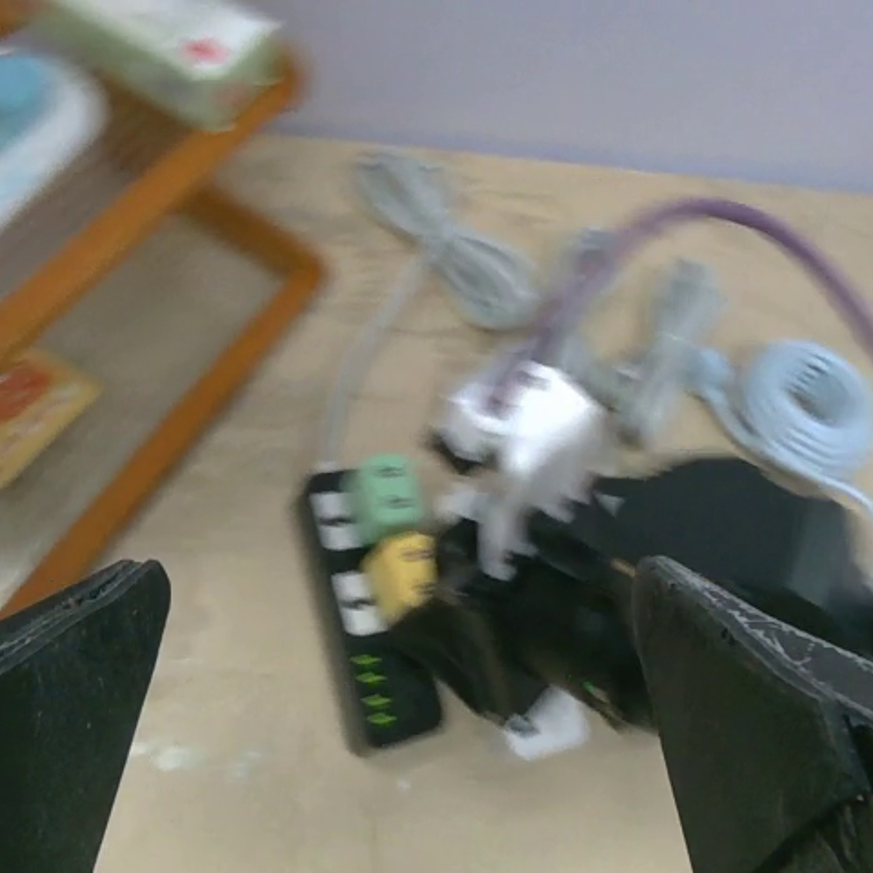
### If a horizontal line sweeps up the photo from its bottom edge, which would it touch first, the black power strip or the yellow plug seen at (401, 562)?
the black power strip

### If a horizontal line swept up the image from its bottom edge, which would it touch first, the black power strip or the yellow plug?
the black power strip

